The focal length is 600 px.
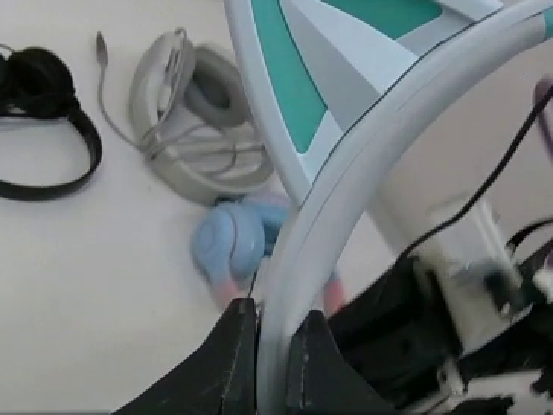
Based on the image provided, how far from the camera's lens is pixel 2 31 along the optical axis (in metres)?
0.719

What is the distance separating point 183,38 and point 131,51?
0.123 meters

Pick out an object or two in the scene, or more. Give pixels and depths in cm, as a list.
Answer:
- headband (425, 92): 10.8 cm
- black headset (15, 124): 64.9 cm
- cat ear (319, 31): 10.9 cm

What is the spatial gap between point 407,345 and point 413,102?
8.52 inches

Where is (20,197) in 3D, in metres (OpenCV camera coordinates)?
(-0.249, -0.009, 0.594)

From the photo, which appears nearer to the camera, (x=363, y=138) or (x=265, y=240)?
(x=363, y=138)

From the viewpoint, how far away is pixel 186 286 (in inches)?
25.55

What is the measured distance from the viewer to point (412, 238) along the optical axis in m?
0.966

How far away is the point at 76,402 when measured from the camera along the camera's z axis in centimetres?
51.2

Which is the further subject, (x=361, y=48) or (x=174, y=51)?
(x=174, y=51)

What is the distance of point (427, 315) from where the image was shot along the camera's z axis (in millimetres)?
302

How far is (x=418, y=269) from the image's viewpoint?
0.313m

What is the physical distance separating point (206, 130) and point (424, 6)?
723mm

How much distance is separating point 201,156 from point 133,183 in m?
0.111

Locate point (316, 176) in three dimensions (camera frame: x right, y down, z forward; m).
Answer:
(0.008, -0.006, 0.114)

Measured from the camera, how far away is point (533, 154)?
0.829m

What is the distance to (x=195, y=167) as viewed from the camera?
75.9 cm

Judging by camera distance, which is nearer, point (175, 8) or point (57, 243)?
point (57, 243)
